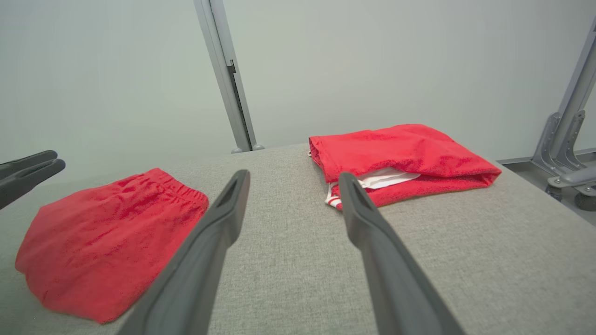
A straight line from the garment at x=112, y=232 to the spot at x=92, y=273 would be 36 mm long.
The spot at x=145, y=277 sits 189 mm from the camera.
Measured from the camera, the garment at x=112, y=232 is 205 mm away.
